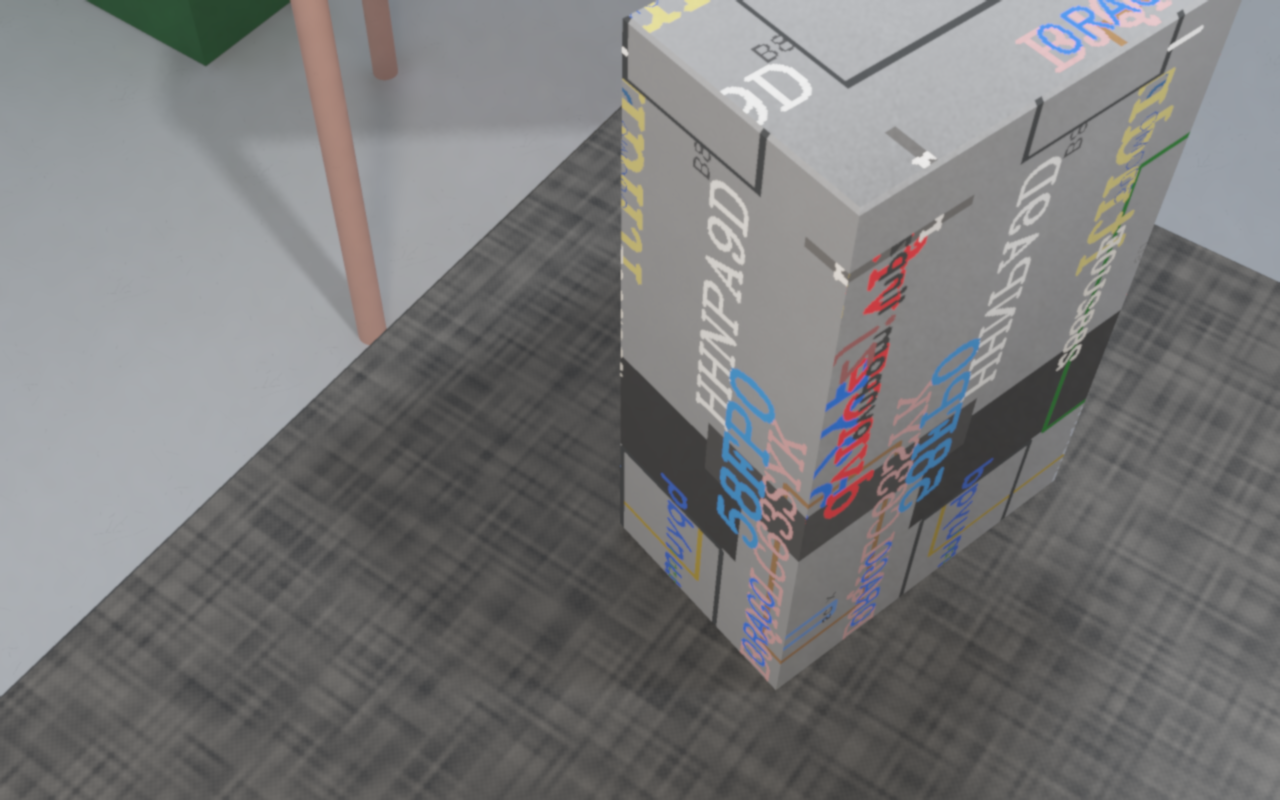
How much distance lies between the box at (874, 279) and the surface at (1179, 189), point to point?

152.3 centimetres.

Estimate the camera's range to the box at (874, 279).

28.0 centimetres.

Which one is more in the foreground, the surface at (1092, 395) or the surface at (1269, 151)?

The surface at (1092, 395).

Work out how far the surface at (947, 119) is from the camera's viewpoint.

27.4 centimetres.

